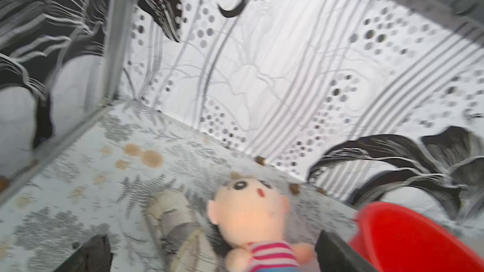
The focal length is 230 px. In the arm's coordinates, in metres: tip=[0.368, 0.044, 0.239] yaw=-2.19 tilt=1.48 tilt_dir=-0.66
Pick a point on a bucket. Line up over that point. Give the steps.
Bucket: at (429, 253)
Spot straight below the gripper: below the image
Gap right in the image ≈ 0.370 m
Gap up in the image ≈ 0.114 m
Image right, in the arm's axes = (cos(yaw), sin(yaw)) = (cos(-2.19), sin(-2.19)) = (-0.580, -0.814)
Image up, in the arm's axes = (-sin(yaw), cos(yaw)) = (0.814, -0.580)
Move = gap right × image right + gap up × image up = 0.370 × (-0.580, -0.814) + 0.114 × (0.814, -0.580) = (-0.122, -0.367) m
Target = tip + move = (0.368, 0.044) + (-0.122, -0.367) = (0.246, -0.323) m
Distance to move = √((-0.122)² + (-0.367)²) = 0.387 m
Lined up already (within 0.02 m)? 0.387 ≥ 0.02, so no
